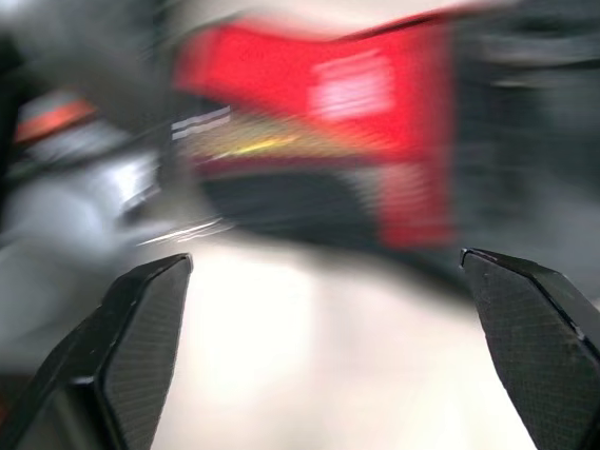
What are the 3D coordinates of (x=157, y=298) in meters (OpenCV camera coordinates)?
(-0.027, 0.014, 0.076)

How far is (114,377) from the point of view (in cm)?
6.0

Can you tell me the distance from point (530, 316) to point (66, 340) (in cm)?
8.0

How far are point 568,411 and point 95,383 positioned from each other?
0.072 m

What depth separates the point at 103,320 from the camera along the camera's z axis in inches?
2.55

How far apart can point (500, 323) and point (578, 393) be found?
25 millimetres

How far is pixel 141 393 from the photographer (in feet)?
0.226

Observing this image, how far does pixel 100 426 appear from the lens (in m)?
0.060

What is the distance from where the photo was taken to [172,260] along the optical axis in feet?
0.311

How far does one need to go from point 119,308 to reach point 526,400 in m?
0.076

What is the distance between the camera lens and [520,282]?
80 millimetres

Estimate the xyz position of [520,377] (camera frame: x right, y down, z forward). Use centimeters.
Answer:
(4.2, 2.9, 8.1)

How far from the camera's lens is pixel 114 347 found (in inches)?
2.35

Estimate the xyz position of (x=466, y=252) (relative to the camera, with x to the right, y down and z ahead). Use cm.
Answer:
(4.2, 0.7, 10.8)

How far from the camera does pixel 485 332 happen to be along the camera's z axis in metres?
0.100

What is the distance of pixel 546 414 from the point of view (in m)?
0.072
